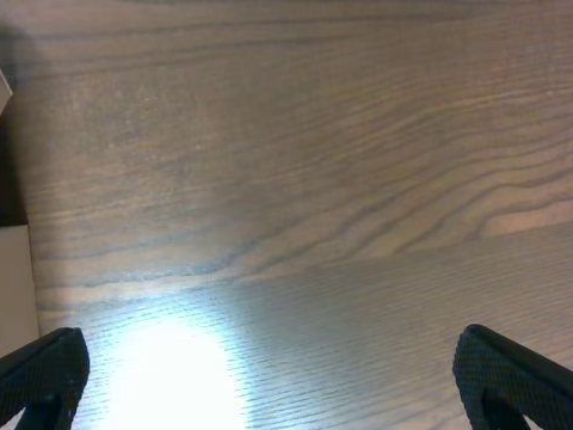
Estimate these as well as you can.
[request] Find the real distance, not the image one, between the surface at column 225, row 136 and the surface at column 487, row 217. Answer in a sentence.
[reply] The direct distance between the surface at column 225, row 136 and the surface at column 487, row 217 works out to 0.246 m.
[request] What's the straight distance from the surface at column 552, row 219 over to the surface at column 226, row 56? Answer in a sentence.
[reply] Taking depth into account, the surface at column 552, row 219 and the surface at column 226, row 56 are 0.327 m apart.
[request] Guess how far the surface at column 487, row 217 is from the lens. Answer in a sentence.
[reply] The camera is separated from the surface at column 487, row 217 by 0.357 m.
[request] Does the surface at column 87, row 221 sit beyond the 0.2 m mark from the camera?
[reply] Yes
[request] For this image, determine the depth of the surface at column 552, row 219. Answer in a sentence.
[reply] The z-distance from the camera to the surface at column 552, row 219 is 0.365 m.
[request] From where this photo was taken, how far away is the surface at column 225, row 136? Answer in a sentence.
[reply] The distance from the camera to the surface at column 225, row 136 is 0.325 m.
